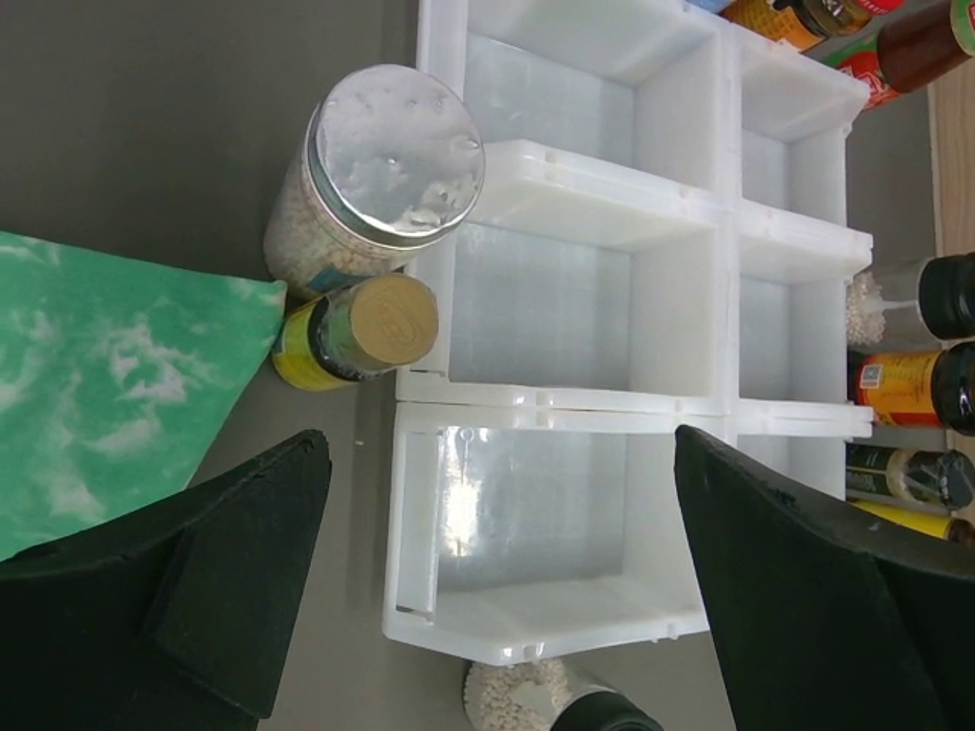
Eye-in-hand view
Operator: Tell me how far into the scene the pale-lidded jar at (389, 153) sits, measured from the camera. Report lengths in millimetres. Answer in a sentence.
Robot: From the look of it, the pale-lidded jar at (389, 153) is 187 mm from the camera.
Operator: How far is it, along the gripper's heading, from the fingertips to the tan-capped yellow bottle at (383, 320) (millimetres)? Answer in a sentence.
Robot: In the pointing direction, the distance still to close between the jaws and the tan-capped yellow bottle at (383, 320) is 45 mm.
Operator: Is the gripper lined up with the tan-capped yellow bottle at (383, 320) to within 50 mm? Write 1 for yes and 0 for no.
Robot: 1
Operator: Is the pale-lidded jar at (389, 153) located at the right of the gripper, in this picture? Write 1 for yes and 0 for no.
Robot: 0
